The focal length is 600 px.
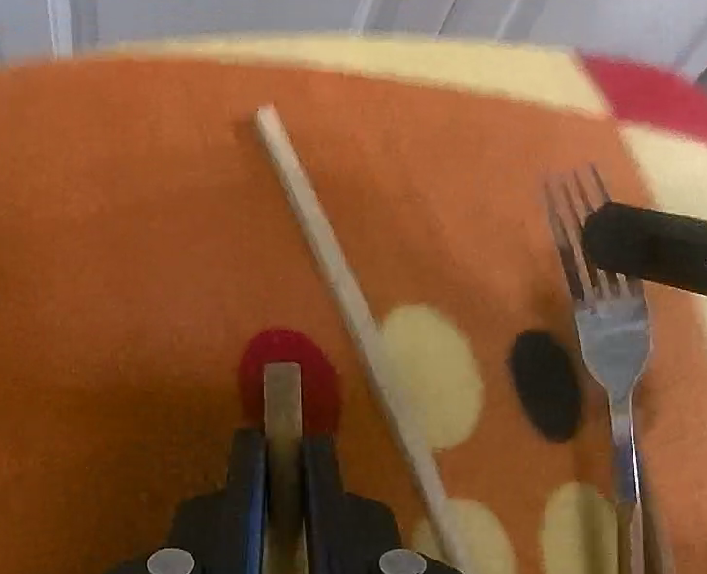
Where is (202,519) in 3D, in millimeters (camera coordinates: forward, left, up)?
(88, 24, -37)

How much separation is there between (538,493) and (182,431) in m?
0.101

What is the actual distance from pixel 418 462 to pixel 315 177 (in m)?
0.092

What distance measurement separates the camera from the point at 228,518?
0.089 meters

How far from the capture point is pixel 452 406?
16.4 centimetres

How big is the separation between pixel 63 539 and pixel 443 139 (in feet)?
0.580

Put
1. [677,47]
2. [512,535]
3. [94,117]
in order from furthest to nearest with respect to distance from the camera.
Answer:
[677,47] → [94,117] → [512,535]

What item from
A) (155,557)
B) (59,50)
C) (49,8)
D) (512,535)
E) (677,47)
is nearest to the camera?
(155,557)

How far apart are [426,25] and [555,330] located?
1.588ft

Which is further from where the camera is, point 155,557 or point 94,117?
point 94,117

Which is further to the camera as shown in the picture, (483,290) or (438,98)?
(438,98)

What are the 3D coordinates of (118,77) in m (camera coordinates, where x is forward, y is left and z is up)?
(0.184, 0.079, 0.073)

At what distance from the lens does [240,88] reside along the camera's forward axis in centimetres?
19.5

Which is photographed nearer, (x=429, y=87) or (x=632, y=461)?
(x=632, y=461)

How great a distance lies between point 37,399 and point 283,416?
64 mm

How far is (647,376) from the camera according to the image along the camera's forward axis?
19.1 cm

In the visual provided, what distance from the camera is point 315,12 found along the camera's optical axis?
0.526m

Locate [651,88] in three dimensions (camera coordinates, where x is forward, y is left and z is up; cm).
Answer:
(27.9, -16.2, 10.6)

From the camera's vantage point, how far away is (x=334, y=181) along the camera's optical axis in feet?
0.615

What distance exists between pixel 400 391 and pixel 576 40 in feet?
2.076

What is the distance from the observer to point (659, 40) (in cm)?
65.9

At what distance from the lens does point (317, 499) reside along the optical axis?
0.098 metres

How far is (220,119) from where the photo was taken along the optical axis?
0.613 feet
